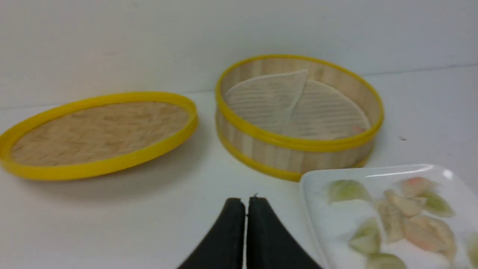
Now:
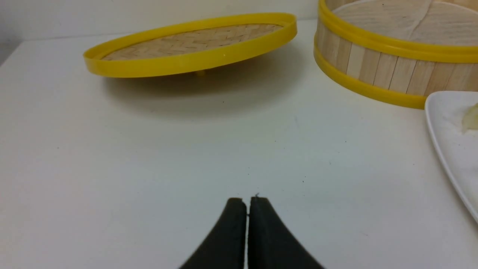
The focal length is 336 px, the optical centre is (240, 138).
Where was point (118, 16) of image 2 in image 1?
[24, 91]
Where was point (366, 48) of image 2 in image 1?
[254, 138]
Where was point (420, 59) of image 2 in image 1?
[293, 148]
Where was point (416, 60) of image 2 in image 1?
[291, 149]
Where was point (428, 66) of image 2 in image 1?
[300, 153]
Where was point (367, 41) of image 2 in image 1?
[255, 133]
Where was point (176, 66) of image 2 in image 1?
[92, 172]
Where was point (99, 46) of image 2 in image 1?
[7, 132]
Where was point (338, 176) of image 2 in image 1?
hidden
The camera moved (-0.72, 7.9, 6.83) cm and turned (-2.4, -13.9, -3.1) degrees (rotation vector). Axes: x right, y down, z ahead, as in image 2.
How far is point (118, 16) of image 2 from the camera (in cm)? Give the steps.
Same point in image 1: (24, 91)
Lens distortion: small
With the camera's turn undone = (24, 91) rotated by (2.4, 13.9, 3.1) degrees = (127, 74)
Parallax in y = 74 - 16 = 58 px
Pixels from centre = 74 - 138 = -64 px
Depth = (focal length × move down - pixels from centre × move ahead) / parallax = (336 × 7.9 - (-64) × 6.83) / 58 = (2654.4 - (-437.12)) / 58 = 3091.52 / 58 = 53.3 cm
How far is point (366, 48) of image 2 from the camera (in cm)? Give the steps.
Same point in image 1: (254, 138)
Lens distortion: small
With the camera's turn undone = (254, 138) rotated by (2.4, 13.9, 3.1) degrees = (339, 127)
Parallax in y = 127 - 48 = 79 px
Pixels from centre = 127 - 138 = -11 px
Depth = (focal length × move down - pixels from centre × move ahead) / parallax = (336 × 7.9 - (-11) × 6.83) / 79 = (2654.4 - (-75.13)) / 79 = 2729.53 / 79 = 34.6 cm
